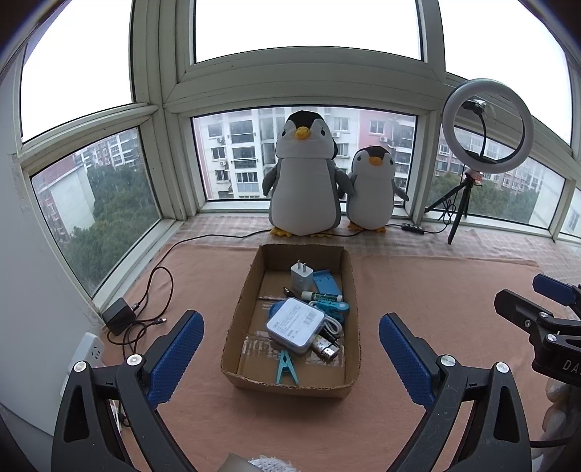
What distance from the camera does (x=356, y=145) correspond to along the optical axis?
21.55 inches

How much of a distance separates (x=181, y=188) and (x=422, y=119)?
2.366 ft

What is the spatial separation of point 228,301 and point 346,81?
540mm

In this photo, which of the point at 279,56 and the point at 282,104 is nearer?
the point at 279,56

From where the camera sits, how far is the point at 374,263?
47.2 cm

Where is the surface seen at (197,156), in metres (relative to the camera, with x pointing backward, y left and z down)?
(-0.610, 0.295, -0.286)

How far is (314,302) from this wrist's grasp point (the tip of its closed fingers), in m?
0.250

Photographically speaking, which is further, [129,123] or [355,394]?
[129,123]

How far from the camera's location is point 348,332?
31.1 cm

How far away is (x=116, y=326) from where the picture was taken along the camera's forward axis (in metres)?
0.312

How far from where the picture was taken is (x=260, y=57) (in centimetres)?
38.2

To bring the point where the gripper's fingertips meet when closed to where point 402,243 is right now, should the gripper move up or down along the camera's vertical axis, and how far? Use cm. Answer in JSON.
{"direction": "up", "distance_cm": 4.6}

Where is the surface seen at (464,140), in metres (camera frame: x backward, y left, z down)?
(-0.455, -0.509, -0.318)

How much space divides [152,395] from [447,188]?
758mm

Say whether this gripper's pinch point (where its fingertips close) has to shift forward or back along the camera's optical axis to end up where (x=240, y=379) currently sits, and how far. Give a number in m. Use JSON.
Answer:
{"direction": "forward", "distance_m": 0.100}

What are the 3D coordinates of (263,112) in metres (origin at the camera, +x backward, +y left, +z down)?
(-0.523, 0.079, -0.367)

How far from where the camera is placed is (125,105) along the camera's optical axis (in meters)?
0.364

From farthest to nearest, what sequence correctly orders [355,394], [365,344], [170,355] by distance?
[365,344], [355,394], [170,355]

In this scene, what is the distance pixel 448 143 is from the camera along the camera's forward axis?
0.398 m

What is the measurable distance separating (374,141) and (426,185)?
0.191m

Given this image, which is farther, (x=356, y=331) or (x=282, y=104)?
(x=282, y=104)

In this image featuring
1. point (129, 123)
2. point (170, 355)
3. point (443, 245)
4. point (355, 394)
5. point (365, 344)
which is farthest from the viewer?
point (443, 245)

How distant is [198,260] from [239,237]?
0.126 m

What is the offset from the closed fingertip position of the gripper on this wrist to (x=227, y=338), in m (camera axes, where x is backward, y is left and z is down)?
(-0.140, 0.086, 0.085)

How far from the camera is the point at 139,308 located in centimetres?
37.8

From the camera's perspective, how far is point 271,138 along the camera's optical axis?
57.0 centimetres

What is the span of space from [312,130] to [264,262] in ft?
0.966
